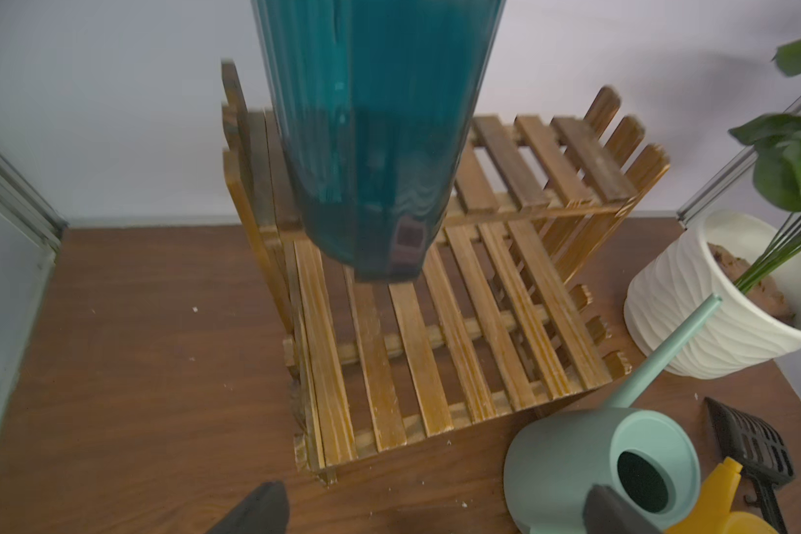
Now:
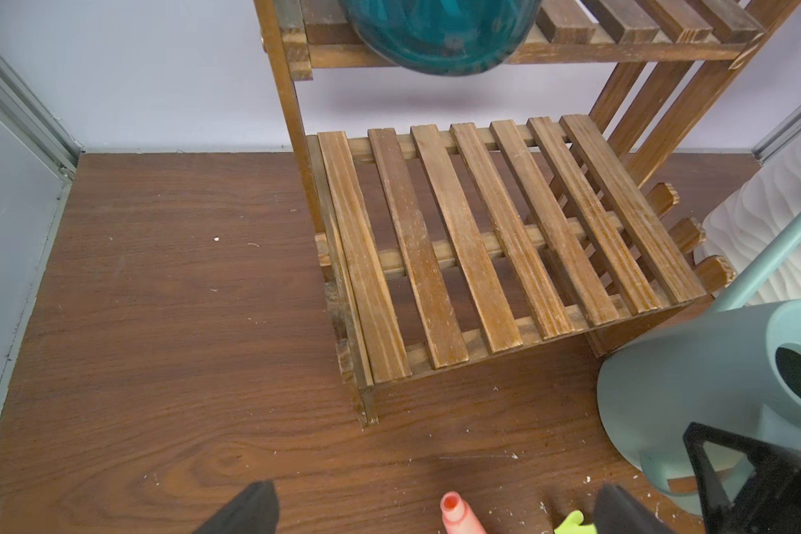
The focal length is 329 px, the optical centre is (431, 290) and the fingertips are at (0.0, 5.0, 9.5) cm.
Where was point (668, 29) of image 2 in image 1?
[561, 195]
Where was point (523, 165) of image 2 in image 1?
[467, 264]
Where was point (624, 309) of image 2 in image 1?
[543, 394]
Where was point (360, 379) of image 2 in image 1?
[314, 463]
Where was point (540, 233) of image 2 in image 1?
[477, 326]
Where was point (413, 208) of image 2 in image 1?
[370, 306]
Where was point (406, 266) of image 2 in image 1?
[360, 359]
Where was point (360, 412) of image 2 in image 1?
[324, 476]
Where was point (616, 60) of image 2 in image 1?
[521, 218]
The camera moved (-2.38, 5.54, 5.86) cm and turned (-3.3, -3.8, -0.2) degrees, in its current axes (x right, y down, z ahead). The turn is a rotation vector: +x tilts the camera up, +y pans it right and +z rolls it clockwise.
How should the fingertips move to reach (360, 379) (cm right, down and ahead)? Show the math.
Match in image 1: (314, 463)
Lens distortion: small, but non-square pixels can throw off triangulation
Depth: about 20.1 cm
Right of the camera: about -4.3 cm
Down from the camera: about 5.1 cm
From the fingertips = (right, down, depth) - fingertips = (-4.3, 5.1, 20.1) - (0.0, 5.0, 9.5) = (-4.3, 0.1, 10.6) cm
Would closing now pinch that exact spot? no
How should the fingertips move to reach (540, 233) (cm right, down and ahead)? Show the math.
Match in image 1: (477, 326)
Lens distortion: small, but non-square pixels can throw off triangulation
Depth: about 26.8 cm
Right of the camera: about 8.9 cm
Down from the camera: about -4.3 cm
From the fingertips = (right, down, depth) - fingertips = (8.9, -4.3, 26.8) - (0.0, 5.0, 9.5) = (8.9, -9.3, 17.3) cm
Would closing now pinch that exact spot? no
